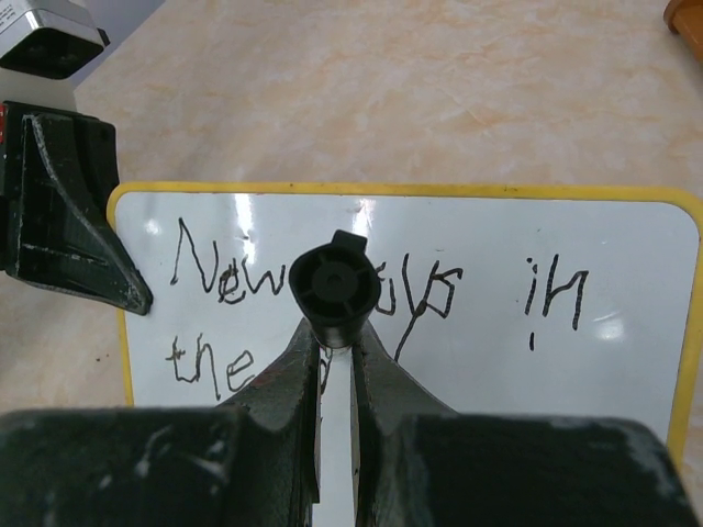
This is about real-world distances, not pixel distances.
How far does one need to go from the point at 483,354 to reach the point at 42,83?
0.29 meters

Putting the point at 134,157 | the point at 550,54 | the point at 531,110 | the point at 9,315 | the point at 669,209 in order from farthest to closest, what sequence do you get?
the point at 134,157 → the point at 9,315 → the point at 550,54 → the point at 531,110 → the point at 669,209

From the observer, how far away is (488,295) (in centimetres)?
19.2

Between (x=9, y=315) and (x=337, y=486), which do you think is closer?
(x=337, y=486)

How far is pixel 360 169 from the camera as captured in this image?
1.325ft

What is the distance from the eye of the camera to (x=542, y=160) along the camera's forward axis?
14.08 inches

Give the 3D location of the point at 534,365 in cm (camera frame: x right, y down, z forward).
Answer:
(8.1, 4.3, 19.0)

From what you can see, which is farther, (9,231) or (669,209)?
(9,231)

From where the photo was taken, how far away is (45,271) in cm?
26.6

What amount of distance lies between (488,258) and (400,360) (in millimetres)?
66

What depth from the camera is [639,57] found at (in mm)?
381

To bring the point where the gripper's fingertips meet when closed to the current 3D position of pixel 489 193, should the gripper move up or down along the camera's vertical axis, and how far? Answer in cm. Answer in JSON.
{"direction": "up", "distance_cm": 5.2}

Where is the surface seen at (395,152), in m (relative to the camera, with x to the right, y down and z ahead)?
(0.042, -0.108, 0.403)

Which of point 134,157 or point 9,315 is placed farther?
point 134,157

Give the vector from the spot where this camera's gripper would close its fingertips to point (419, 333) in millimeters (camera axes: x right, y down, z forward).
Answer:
(36, 11, 57)

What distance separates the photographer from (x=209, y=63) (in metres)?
0.56

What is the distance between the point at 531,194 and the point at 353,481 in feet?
0.56

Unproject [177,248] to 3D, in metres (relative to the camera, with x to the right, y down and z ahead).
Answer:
(-0.100, -0.011, 0.247)

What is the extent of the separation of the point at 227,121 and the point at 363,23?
19.9 cm

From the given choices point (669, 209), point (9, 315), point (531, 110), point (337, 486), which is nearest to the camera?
point (669, 209)

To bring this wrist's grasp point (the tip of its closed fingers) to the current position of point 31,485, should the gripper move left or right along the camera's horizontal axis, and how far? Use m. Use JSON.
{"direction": "left", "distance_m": 0.019}

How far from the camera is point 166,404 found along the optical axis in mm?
270

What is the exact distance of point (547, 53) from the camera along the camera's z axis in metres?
0.41

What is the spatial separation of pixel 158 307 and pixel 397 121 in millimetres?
283

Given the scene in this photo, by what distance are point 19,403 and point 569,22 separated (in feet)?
2.08

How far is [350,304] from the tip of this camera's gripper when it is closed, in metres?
0.07

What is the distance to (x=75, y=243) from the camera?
260 mm
